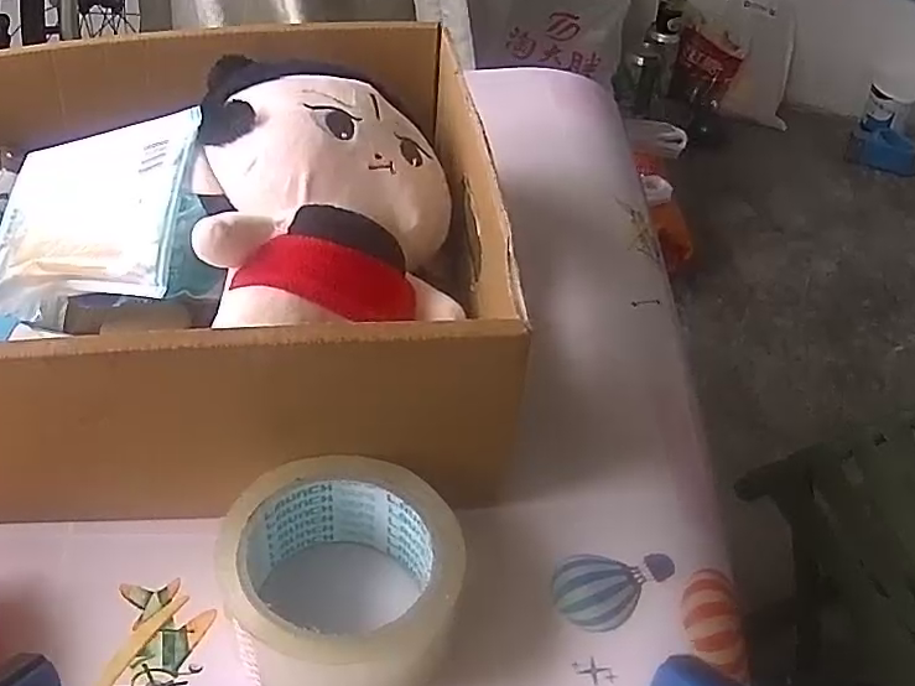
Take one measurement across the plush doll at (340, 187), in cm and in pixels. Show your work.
Physical size ≈ 14.0 cm
Edge pixels: (197, 194), (450, 183)
Apparent size = √((450 − 197)² + (194 − 183)²) = 253 px
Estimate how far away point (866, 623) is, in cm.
62.1
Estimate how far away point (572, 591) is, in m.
0.428
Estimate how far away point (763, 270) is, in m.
1.351
